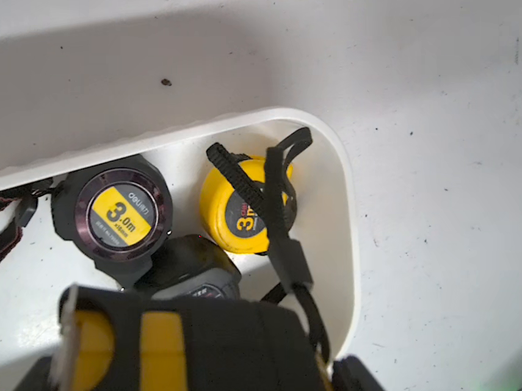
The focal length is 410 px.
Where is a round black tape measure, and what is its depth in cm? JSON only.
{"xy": [110, 200], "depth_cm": 21.3}
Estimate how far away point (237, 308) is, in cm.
8.8
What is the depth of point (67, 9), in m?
0.227
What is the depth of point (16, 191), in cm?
22.3
